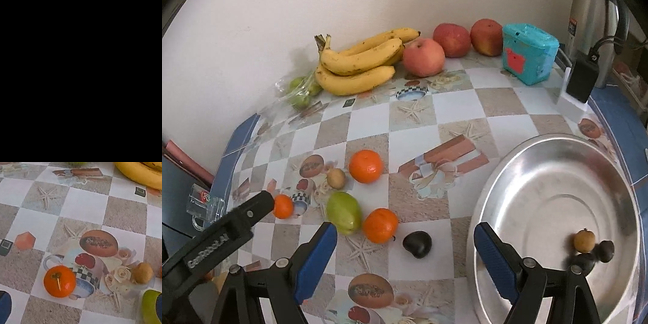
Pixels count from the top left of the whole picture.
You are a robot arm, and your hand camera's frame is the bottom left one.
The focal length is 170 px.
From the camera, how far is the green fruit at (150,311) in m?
0.167m.

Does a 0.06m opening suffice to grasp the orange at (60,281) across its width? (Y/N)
Y.

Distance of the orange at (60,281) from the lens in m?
0.181m.

